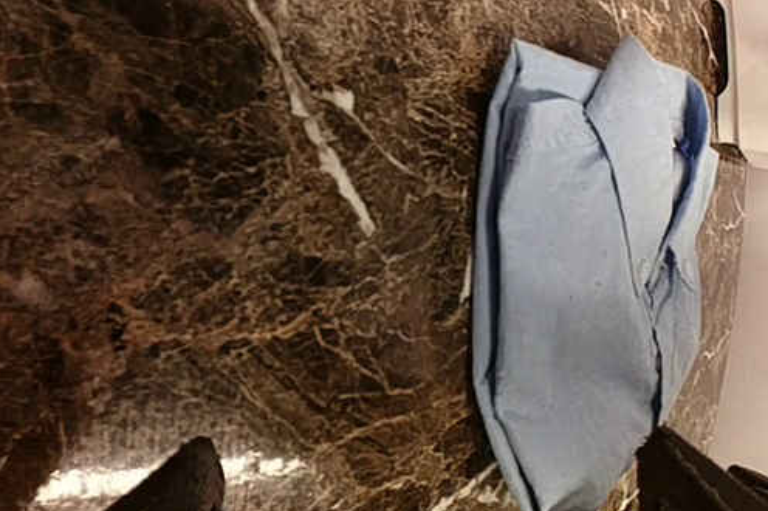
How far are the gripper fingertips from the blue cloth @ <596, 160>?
16.1 cm.
